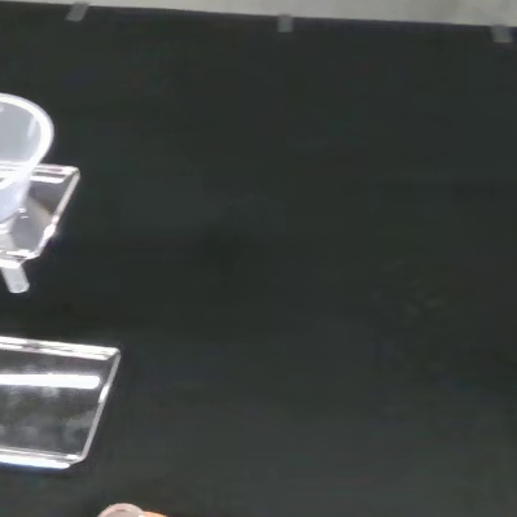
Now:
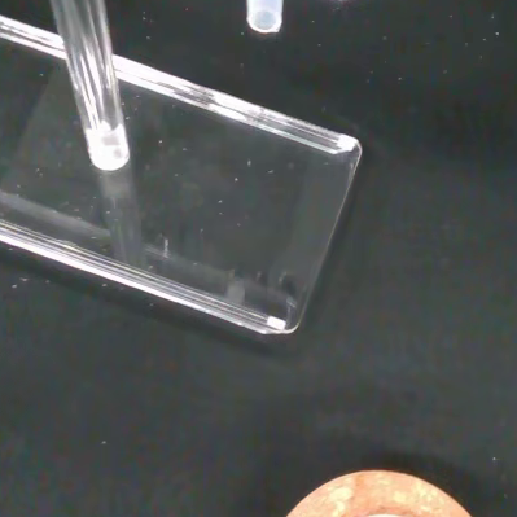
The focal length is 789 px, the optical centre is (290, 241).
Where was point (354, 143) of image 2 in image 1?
[115, 350]
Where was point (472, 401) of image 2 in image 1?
[194, 476]
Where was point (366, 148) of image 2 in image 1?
[124, 351]
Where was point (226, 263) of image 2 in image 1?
[39, 432]
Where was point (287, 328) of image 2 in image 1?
[78, 458]
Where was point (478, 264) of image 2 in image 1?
[195, 401]
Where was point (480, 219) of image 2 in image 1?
[194, 376]
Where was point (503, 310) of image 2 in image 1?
[210, 423]
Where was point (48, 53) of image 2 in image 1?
out of view
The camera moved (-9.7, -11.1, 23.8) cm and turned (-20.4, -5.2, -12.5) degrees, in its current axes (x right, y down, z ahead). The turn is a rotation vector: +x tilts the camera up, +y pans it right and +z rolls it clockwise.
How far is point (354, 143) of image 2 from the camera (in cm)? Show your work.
Match in image 1: (115, 350)
Lens distortion: small
Corrected for the turn = (115, 350) rotated by (20.4, 5.2, 12.5) degrees = (198, 35)
Disparity in x = 198 - 354 = -156 px
Pixels from centre = 198 - 290 = -92 px
Depth = (focal length × move right - pixels from centre × move ahead) / disparity = (789 × (-9.7) - (-92) × 23.8) / (-156) = (-7653.3 - (-2189.6)) / (-156) = -5463.7 / (-156) = 35.0 cm
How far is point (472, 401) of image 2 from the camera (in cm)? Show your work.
Match in image 1: (194, 476)
Lens distortion: small
Corrected for the turn = (194, 476) rotated by (20.4, 5.2, 12.5) degrees = (252, 172)
Disparity in y = 172 - 401 = -229 px
Pixels from centre = 172 - 241 = -69 px
Depth = (focal length × move down - pixels from centre × move ahead) / disparity = (789 × (-11.1) - (-69) × 23.8) / (-229) = (-8757.9 - (-1642.2)) / (-229) = -7115.7 / (-229) = 31.1 cm
